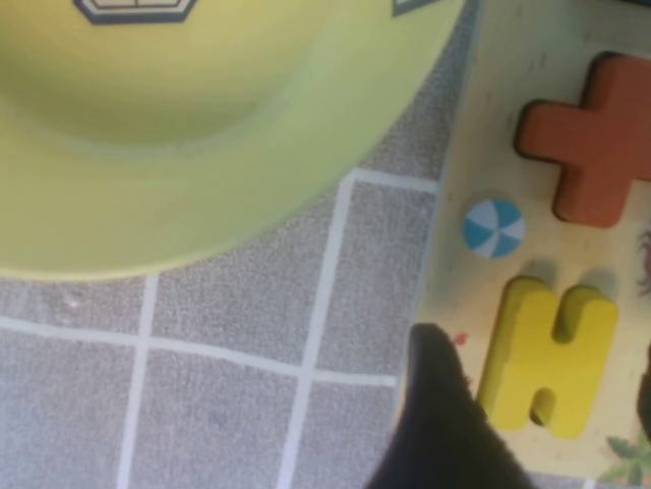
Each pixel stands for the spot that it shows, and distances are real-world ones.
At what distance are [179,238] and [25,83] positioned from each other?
0.190ft

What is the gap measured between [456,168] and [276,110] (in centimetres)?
4.2

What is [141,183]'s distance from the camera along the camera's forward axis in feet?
0.39

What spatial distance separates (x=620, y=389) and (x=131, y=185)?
121mm

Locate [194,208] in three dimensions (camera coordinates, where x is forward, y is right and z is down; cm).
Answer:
(10.7, -2.1, -0.8)

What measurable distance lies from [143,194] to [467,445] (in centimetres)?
7.4

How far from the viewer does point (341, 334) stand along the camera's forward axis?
147 mm

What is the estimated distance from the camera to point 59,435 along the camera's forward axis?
0.493 ft

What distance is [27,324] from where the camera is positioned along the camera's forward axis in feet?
0.47

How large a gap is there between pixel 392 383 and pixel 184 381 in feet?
0.17

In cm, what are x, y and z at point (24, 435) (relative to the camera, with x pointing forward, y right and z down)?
(15.0, -7.1, 4.5)

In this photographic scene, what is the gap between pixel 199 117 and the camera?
0.13 metres

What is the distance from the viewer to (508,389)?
0.14m

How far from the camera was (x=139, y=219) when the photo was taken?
4.21 inches

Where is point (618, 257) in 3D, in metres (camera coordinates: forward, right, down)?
(0.140, 0.068, 0.001)

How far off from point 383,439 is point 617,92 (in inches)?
3.74

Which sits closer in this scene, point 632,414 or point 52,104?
point 52,104

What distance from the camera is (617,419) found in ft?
0.49

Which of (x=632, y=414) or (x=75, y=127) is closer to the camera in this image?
(x=75, y=127)

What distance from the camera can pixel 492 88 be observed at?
131mm
